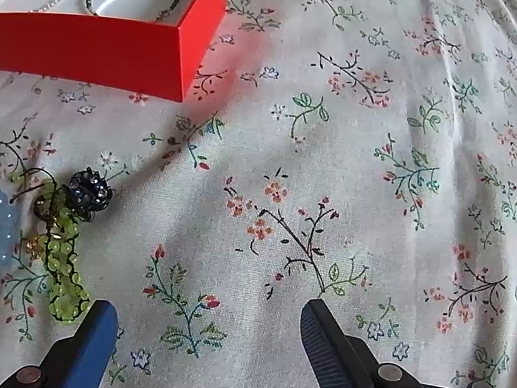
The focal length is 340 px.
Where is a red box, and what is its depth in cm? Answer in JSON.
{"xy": [89, 44], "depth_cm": 15.9}
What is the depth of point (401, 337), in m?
0.14
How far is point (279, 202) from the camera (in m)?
0.16
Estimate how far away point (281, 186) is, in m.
0.17
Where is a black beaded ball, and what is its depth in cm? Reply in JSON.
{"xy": [89, 192], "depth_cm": 15.9}
